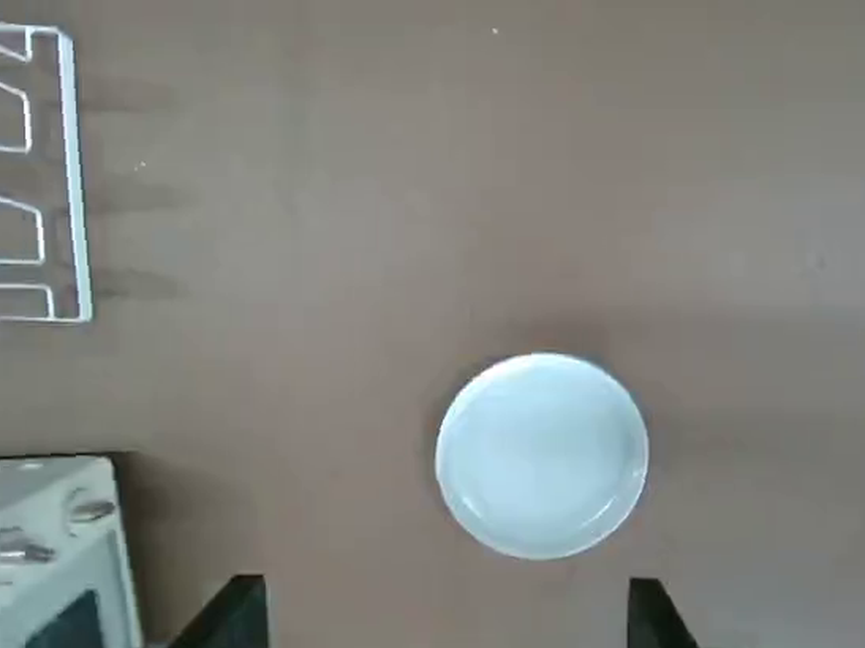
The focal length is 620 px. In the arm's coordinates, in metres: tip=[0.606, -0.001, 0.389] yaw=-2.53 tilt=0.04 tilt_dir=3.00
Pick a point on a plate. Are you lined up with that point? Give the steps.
Plate: at (541, 449)
Going straight down, the gripper lands at: (469, 381)
Gap right in the picture ≈ 0.063 m
Gap up in the picture ≈ -0.063 m
Picture right, in the arm's axes = (cos(yaw), sin(yaw)) = (cos(-2.53), sin(-2.53)) = (-0.819, -0.574)
Picture up, in the arm's axes = (-sin(yaw), cos(yaw)) = (0.574, -0.819)
Move = gap right · picture right + gap up · picture up = 0.063 · (-0.819, -0.574) + (-0.063) · (0.574, -0.819) = (-0.088, 0.015) m
Target = tip + move = (0.606, -0.001) + (-0.088, 0.015) = (0.518, 0.014) m
Length of the move = √((-0.088)² + 0.015²) = 0.089 m
Lined up (within 0.02 m)? 0.089 ≥ 0.02, so no
